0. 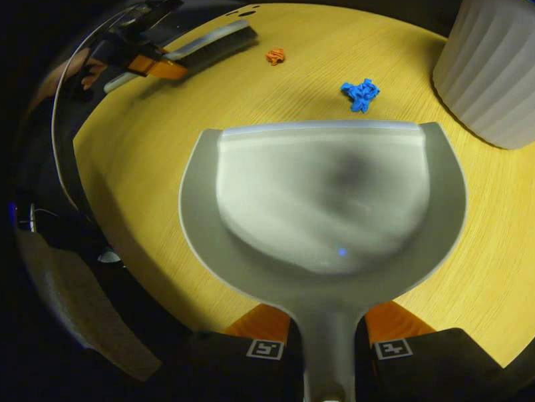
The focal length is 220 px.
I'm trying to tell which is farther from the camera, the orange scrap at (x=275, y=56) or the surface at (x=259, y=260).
the orange scrap at (x=275, y=56)
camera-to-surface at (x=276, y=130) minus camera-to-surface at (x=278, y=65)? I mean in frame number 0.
about -0.109 meters
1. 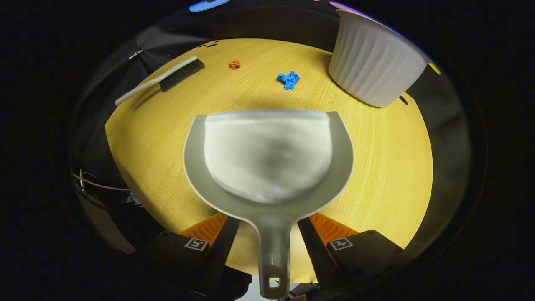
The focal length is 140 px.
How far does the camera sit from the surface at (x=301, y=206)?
about 0.134 meters
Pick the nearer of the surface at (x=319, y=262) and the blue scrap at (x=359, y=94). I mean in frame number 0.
the surface at (x=319, y=262)
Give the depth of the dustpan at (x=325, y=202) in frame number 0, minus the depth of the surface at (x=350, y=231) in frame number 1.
0.074 meters
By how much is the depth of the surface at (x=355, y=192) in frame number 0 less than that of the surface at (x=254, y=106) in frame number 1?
0.067 meters
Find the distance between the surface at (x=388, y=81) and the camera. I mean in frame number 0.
about 0.214 meters
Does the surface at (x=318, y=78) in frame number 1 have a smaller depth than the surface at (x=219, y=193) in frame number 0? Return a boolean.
false
